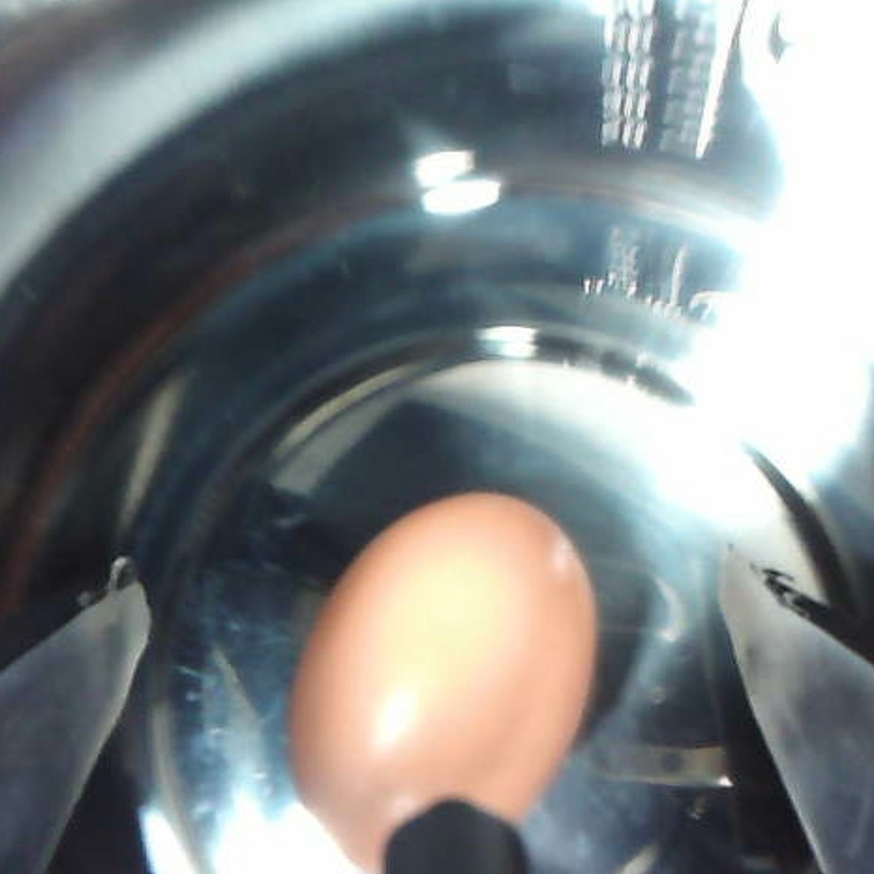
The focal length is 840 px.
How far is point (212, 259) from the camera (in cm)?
15.3
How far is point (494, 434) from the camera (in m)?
0.192
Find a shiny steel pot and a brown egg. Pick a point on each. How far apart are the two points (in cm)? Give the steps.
Shiny steel pot: pixel (295, 256), depth ≈ 16.2 cm
Brown egg: pixel (443, 668), depth ≈ 11.3 cm
Offset in the image plane ≈ 7.1 cm
Depth offset = 16.2 - 11.3 = 4.9 cm
Total distance = √(offset in the image plane² + depth offset²) = √(7.1² + 4.9²) = 8.6 cm
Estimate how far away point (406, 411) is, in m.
0.193
